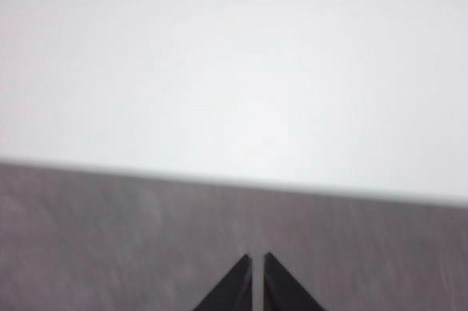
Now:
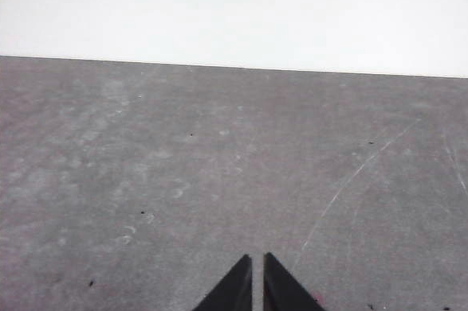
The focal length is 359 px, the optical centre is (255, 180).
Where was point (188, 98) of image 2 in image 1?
[216, 217]
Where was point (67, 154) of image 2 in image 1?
[111, 274]
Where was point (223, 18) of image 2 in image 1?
[251, 147]
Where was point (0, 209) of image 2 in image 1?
out of view
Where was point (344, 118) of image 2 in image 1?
[354, 248]
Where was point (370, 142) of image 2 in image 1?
[377, 276]
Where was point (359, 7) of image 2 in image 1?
[368, 146]
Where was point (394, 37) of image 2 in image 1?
[399, 171]
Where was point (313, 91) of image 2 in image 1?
[326, 215]
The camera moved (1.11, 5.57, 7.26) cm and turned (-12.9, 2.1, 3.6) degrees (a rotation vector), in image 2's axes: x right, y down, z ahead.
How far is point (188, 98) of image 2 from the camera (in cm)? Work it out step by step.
Same point in image 1: (216, 217)
Lens distortion: small
Corrected for the turn = (216, 217) rotated by (12.9, -2.1, -3.6) degrees = (202, 139)
Parallax in y = 139 − 98 = 41 px
Pixels from centre = 139 − 180 = -41 px
Depth = (focal length × move down − pixels from centre × move ahead) ÷ parallax = (359 × 5.57 − (-41) × 7.26) ÷ 41 = (1999.63 − (-297.66)) ÷ 41 = 2297.29 ÷ 41 = 56.0 cm
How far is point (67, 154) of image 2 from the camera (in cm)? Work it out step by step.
Same point in image 1: (111, 274)
Lens distortion: small
Corrected for the turn = (111, 274) rotated by (12.9, -2.1, -3.6) degrees = (104, 201)
Parallax in y = 201 − 154 = 47 px
Pixels from centre = 201 − 180 = 21 px
Depth = (focal length × move down − pixels from centre × move ahead) ÷ parallax = (359 × 5.57 − 21 × 7.26) ÷ 47 = (1999.63 − 152.46) ÷ 47 = 1847.17 ÷ 47 = 39.3 cm
